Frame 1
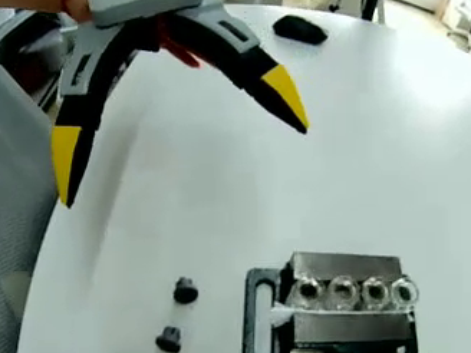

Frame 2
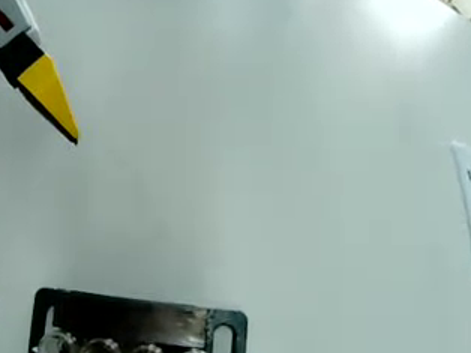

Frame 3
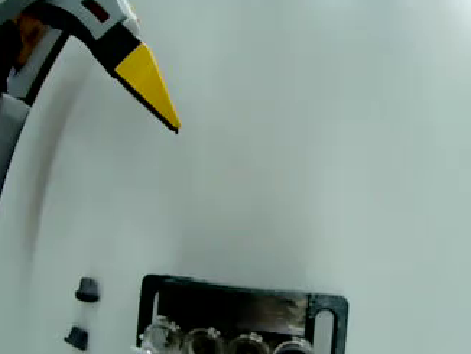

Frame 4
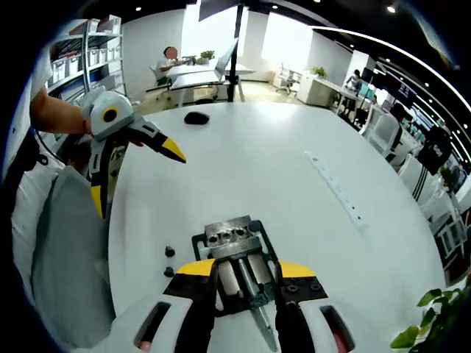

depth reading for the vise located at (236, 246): 228 millimetres
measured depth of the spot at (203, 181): 360 millimetres
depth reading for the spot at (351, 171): 470 millimetres
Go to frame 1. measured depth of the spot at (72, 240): 246 millimetres
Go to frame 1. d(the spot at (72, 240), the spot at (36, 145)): 121 millimetres
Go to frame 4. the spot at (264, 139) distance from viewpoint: 506 millimetres
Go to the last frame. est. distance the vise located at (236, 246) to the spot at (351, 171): 499 millimetres
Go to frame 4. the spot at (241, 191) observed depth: 354 millimetres
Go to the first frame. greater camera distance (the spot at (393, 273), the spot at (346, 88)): the spot at (346, 88)
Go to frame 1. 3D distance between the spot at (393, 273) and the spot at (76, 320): 241 millimetres
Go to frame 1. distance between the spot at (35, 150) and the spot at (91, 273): 158 millimetres
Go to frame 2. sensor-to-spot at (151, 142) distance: 235 millimetres
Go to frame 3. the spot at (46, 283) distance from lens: 212 millimetres
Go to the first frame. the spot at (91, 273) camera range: 225 millimetres
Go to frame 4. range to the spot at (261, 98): 2985 millimetres
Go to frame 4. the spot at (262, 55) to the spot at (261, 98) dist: 1876 millimetres
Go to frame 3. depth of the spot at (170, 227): 213 millimetres
